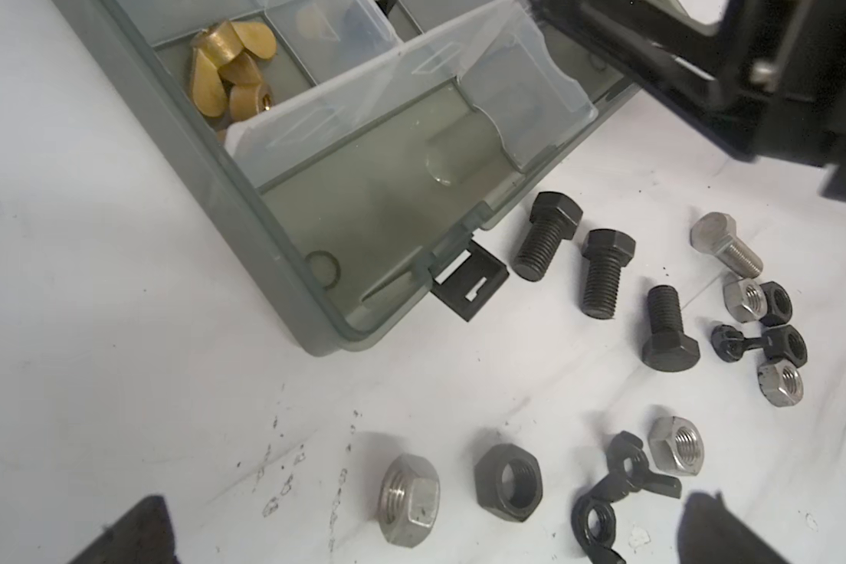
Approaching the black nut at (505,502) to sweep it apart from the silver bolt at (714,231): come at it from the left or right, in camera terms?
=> Right
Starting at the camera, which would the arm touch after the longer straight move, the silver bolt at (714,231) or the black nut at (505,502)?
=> The silver bolt
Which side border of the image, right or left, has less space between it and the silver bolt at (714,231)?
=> Right
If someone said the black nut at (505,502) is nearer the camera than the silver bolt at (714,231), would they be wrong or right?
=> Right
